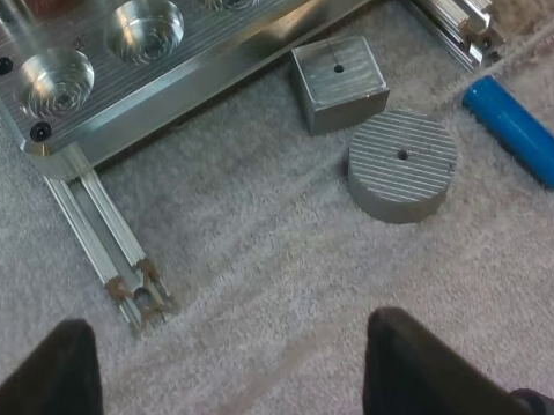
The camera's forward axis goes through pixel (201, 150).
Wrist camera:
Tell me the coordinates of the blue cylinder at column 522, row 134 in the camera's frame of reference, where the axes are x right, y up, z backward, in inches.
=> (6.2, 0.3, -13.6)
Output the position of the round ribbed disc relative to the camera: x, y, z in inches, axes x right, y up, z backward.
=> (3.8, 0.0, -13.2)
